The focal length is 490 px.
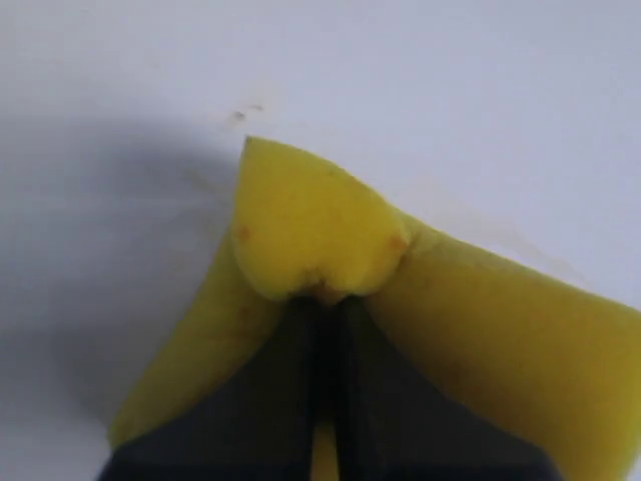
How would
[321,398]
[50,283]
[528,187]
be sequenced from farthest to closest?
[528,187], [50,283], [321,398]

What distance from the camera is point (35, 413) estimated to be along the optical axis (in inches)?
5.67

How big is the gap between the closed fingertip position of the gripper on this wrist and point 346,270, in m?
0.022

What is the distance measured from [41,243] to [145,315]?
0.040 metres

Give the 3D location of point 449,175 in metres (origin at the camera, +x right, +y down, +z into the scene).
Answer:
(0.055, -0.019, 0.210)

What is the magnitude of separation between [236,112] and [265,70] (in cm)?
2.4

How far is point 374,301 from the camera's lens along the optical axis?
13.0 centimetres

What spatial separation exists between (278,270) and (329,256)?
13mm

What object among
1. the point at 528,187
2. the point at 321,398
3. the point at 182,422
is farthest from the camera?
the point at 528,187

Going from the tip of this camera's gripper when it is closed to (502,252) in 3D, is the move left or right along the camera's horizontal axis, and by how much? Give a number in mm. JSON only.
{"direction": "right", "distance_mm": 73}

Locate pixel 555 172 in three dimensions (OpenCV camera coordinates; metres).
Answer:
(0.107, -0.021, 0.225)

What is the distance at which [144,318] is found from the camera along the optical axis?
160 millimetres

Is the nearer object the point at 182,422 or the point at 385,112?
the point at 182,422

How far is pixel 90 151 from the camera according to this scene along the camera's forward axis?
0.174 meters

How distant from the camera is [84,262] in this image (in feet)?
0.529

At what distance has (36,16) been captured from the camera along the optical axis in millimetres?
186

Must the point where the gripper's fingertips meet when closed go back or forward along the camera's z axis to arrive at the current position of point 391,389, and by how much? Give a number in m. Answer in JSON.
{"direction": "back", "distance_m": 0.045}

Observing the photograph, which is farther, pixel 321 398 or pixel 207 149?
pixel 207 149

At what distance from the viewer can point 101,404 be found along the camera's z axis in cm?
14.9

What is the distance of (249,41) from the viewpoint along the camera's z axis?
0.681 feet

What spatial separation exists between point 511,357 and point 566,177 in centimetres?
13.3

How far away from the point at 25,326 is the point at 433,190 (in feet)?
0.503

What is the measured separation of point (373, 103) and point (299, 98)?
0.032 meters

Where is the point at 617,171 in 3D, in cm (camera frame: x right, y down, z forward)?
(14.0, -2.2, 23.4)

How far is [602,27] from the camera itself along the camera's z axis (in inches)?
10.55

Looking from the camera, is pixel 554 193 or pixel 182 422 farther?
pixel 554 193

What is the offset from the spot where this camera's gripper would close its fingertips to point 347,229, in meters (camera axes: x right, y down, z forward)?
(0.006, -0.031, 0.006)
